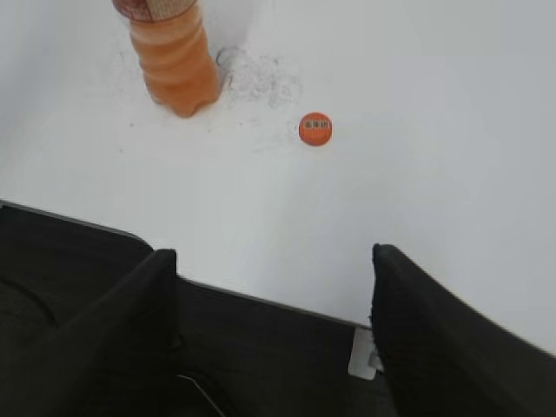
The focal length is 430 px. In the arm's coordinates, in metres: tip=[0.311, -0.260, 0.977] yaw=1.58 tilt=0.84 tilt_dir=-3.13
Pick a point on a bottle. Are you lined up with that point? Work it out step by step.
Bottle: pixel (177, 66)
Spot straight below the gripper: (272, 365)
Error right in the picture ~ -0.069 m
Error up in the picture ~ 0.193 m
Picture right, in the arm's axes = (cos(yaw), sin(yaw)) = (cos(1.58), sin(1.58)) = (-0.009, 1.000)
Picture up, in the arm's axes = (-sin(yaw), cos(yaw)) = (-1.000, -0.009)
Move = error right * picture right + error up * picture up = -0.069 * (-0.009, 1.000) + 0.193 * (-1.000, -0.009) = (-0.192, -0.071) m
Goal = tip + move = (0.311, -0.260) + (-0.192, -0.071) = (0.119, -0.331) m
Distance to move = sqrt((-0.192)**2 + (-0.071)**2) = 0.205 m
Lined up (within 0.02 m)? 0.205 >= 0.02, so no
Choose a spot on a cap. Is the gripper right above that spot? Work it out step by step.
Cap: pixel (316, 129)
Spot straight below the gripper: (272, 365)
Error right in the picture ~ 0.040 m
Error up in the picture ~ 0.169 m
Picture right, in the arm's axes = (cos(yaw), sin(yaw)) = (cos(1.58), sin(1.58)) = (-0.009, 1.000)
Picture up, in the arm's axes = (-sin(yaw), cos(yaw)) = (-1.000, -0.009)
Move = error right * picture right + error up * picture up = 0.040 * (-0.009, 1.000) + 0.169 * (-1.000, -0.009) = (-0.169, 0.038) m
Goal = tip + move = (0.311, -0.260) + (-0.169, 0.038) = (0.142, -0.222) m
Distance to move = sqrt((-0.169)**2 + 0.038**2) = 0.173 m
Lined up (within 0.02 m)? 0.173 >= 0.02, so no
